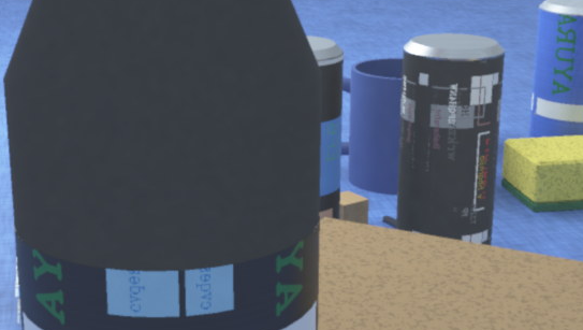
Find the depth of the sponge located at column 582, row 172.
A. 154 cm B. 73 cm
-> B
How far is the can located at column 449, row 135 to the sponge located at column 582, row 172?
A. 10 cm B. 19 cm C. 36 cm
-> B
distance from camera to the can located at column 449, row 135?
A. 534 cm B. 58 cm C. 255 cm D. 122 cm
-> B
Who's farther from the camera here, the spot at column 556, row 273 or the spot at column 338, row 163?
A. the spot at column 338, row 163 B. the spot at column 556, row 273
-> A
Need depth of the spot at column 508, row 69 from the camera.
A. 117 cm B. 69 cm
-> A
Depth of the spot at column 489, row 165 from the viewer?
A. 123 cm B. 14 cm C. 29 cm D. 59 cm
-> D
How far do you reckon the spot at column 477, row 106 is from the spot at column 463, row 69?
A. 5 cm B. 10 cm C. 2 cm
-> C
Depth estimate for the spot at column 333, row 210, please.
A. 84 cm B. 60 cm
-> B
